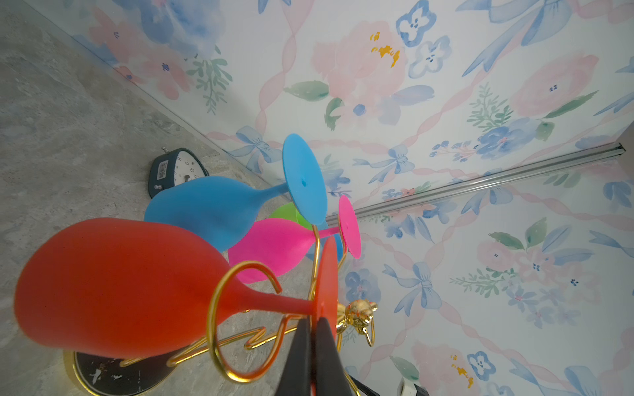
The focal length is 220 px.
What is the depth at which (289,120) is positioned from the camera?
511mm

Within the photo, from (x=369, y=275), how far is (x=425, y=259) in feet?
0.671

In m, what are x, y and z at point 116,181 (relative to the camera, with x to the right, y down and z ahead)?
(-0.291, -0.031, 0.331)

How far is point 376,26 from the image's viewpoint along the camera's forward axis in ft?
1.183

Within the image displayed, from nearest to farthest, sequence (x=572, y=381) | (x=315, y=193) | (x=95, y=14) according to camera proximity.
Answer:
1. (x=315, y=193)
2. (x=95, y=14)
3. (x=572, y=381)

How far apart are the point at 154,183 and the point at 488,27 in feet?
1.979

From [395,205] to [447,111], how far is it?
1.334ft

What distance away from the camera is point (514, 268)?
65.8 cm

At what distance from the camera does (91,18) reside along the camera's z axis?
1.052ft

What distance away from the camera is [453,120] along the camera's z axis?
1.795ft

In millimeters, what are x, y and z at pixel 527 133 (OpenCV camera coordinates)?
(578, -175, 595)

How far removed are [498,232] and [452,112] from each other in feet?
1.422

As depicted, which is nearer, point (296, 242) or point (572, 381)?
point (296, 242)

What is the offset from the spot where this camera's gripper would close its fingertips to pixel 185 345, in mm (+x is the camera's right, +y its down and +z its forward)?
(-55, 8, 4)

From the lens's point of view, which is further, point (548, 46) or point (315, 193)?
point (548, 46)

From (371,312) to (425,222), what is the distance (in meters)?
0.749

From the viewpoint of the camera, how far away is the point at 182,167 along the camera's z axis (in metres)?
0.374

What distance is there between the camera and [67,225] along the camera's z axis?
0.274 m

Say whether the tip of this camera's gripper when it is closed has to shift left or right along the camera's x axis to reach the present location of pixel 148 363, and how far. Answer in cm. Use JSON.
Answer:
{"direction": "left", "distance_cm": 21.9}

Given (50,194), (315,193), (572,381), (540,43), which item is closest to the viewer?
(315,193)

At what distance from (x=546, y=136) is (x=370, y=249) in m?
0.600

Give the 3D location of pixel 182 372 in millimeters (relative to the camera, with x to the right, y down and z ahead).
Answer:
(-206, 250, 352)

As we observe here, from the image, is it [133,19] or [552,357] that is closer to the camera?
[133,19]

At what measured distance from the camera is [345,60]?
40.4cm

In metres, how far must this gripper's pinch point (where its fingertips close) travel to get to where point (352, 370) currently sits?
0.835

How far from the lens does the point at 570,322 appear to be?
0.568 meters

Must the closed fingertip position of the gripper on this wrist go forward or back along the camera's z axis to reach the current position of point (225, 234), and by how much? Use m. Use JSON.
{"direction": "forward", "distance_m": 0.120}
